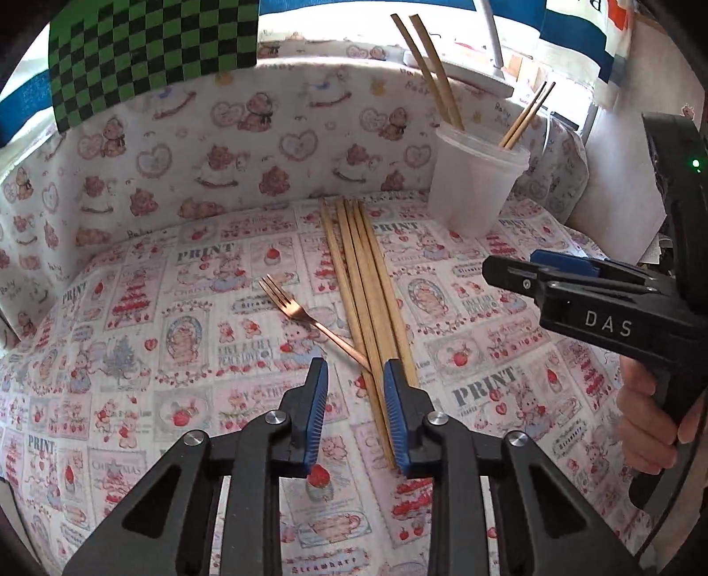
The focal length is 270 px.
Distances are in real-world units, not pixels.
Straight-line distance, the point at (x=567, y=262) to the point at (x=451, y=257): eleven centimetres.
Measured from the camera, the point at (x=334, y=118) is twenty-one centimetres away.
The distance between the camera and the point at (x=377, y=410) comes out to fourteen centimetres.
